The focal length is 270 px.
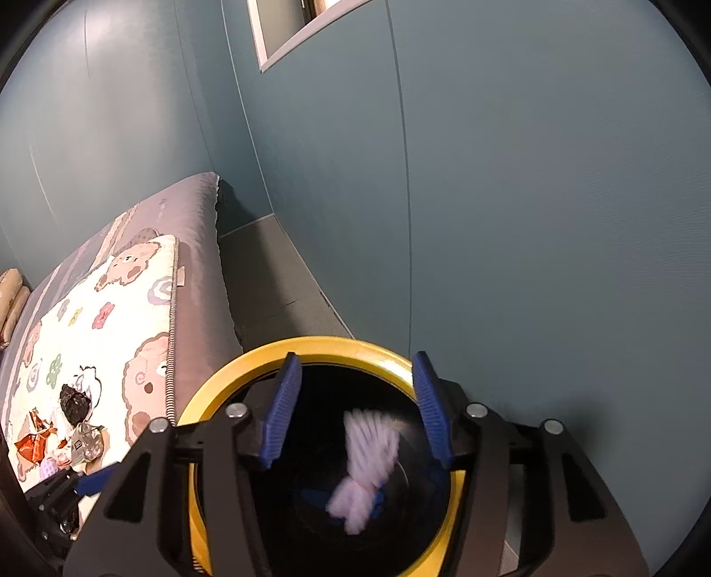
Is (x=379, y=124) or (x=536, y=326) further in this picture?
(x=379, y=124)

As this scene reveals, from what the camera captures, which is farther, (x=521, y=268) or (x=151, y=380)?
(x=151, y=380)

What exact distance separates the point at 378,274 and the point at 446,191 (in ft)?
0.851

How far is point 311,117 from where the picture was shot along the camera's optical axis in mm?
437

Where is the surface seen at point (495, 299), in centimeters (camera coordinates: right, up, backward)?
(12.6, -1.1, -22.7)

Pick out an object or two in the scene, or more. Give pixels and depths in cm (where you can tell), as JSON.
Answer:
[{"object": "orange-red wrapper", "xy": [33, 444]}, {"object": "blurred tissue", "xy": [367, 462]}, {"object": "silver foil packet", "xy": [87, 444]}, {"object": "black crumpled wrapper", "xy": [74, 402]}, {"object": "teal panelled wall", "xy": [533, 200], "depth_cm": 14.8}, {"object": "grey bed", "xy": [200, 266], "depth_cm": 60.9}]

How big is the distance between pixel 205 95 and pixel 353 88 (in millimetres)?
1429

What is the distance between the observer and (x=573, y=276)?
5.49 inches

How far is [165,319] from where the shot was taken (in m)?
0.377

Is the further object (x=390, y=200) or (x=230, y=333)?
(x=230, y=333)

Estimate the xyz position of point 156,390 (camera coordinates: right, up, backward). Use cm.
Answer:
(-26.6, -13.7, -27.0)

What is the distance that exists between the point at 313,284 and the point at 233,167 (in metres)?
0.950

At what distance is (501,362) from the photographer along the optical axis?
0.249 metres

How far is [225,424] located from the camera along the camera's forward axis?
0.064 m

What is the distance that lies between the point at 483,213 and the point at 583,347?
0.436 ft

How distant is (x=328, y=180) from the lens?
1.670ft

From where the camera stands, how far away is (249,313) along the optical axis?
109.9cm

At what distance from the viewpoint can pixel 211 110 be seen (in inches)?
44.84
